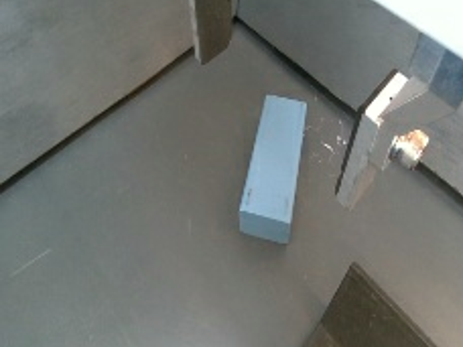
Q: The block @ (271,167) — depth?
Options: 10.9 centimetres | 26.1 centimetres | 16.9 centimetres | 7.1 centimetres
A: 26.1 centimetres
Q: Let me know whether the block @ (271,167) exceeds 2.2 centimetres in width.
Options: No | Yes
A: Yes
